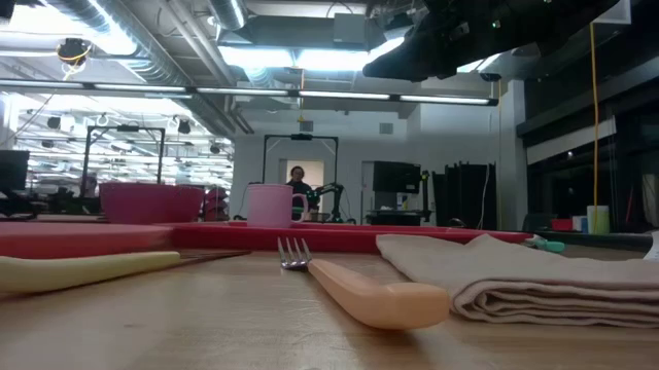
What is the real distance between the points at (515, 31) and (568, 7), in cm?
7.1
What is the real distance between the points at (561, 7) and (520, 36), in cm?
6.5
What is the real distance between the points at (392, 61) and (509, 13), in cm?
12.4
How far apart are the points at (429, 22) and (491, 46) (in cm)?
7.2
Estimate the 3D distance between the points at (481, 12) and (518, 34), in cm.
10.5
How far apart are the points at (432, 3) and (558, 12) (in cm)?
12.6
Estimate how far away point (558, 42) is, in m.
0.355
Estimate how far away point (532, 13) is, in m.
0.342
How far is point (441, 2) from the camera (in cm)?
35.5
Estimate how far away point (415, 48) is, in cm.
35.1
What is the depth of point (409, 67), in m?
0.351
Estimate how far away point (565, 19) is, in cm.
36.9
